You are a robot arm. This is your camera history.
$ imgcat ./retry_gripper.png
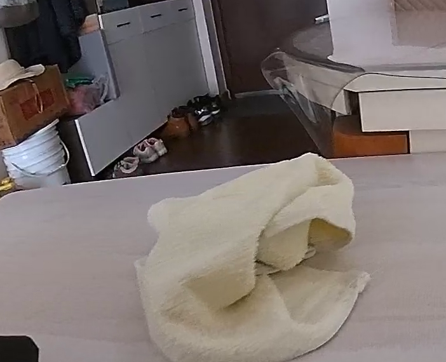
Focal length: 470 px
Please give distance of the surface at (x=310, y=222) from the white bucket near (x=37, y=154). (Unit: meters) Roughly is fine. 2.1 m
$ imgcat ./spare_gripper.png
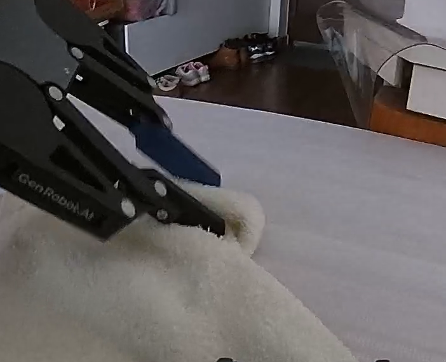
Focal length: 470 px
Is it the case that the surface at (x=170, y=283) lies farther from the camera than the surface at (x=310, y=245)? nope
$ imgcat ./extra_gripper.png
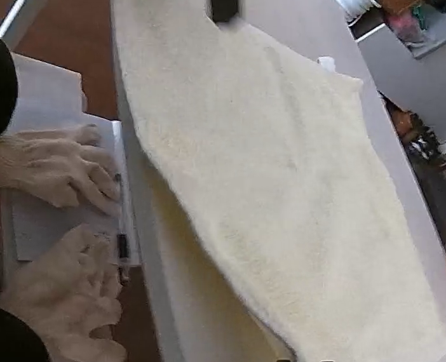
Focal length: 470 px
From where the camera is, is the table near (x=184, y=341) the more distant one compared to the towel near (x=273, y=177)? nope
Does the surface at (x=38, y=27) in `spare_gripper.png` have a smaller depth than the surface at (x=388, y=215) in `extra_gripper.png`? yep
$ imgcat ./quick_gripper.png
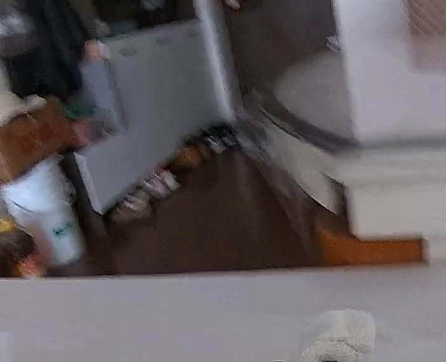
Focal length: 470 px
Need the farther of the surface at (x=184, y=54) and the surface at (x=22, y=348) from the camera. the surface at (x=184, y=54)
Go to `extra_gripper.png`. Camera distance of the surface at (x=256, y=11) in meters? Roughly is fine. 0.4 m
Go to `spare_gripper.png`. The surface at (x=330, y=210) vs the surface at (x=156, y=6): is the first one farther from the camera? nope
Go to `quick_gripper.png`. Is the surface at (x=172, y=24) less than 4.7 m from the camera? yep
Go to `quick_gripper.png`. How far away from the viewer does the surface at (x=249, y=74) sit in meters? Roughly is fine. 3.5 m
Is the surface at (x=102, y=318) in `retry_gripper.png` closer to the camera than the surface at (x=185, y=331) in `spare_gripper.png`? nope
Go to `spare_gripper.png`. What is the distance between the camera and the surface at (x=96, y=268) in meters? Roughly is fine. 0.2 m
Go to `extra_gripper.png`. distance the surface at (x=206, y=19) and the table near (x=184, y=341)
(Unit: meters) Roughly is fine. 0.2 m
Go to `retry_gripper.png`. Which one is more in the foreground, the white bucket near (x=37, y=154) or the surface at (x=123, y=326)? the surface at (x=123, y=326)
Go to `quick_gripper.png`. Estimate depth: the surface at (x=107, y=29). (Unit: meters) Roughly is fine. 2.7 m
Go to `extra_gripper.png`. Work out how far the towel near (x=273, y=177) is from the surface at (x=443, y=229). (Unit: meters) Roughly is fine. 2.9 m
